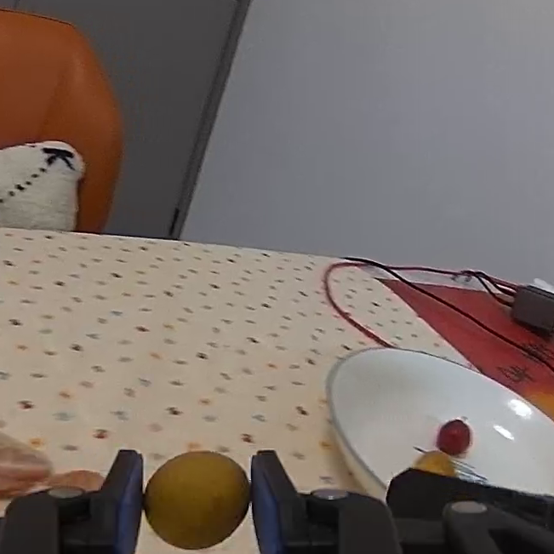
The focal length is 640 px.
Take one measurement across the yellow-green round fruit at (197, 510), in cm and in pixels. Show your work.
Physical size ≈ 2.3 cm
Edges: (197, 451), (197, 550)
Apparent size = 550 − 451 = 99 px
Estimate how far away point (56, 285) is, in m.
0.468
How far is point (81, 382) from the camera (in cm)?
37.1
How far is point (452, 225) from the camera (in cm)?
117.7
